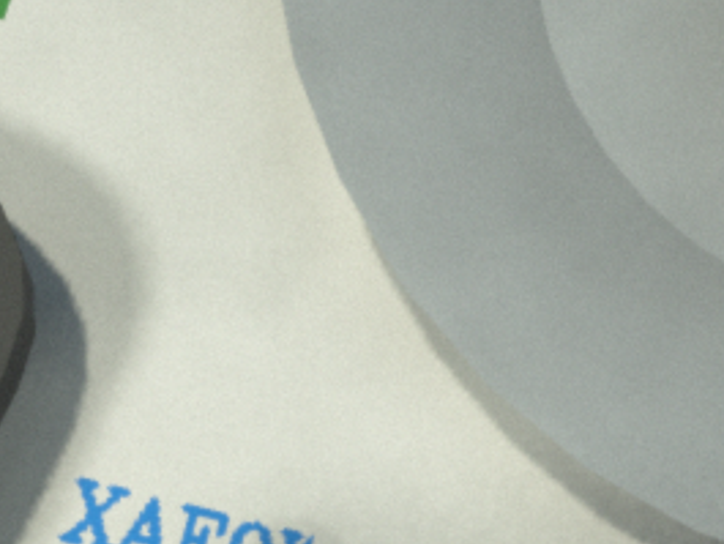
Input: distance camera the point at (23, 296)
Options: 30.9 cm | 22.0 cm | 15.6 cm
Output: 15.6 cm
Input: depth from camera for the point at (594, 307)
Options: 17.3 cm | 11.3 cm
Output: 17.3 cm
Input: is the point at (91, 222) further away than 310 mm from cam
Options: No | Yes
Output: No
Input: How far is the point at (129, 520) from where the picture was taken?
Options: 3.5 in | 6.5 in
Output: 6.5 in
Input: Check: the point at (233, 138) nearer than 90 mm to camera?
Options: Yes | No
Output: No
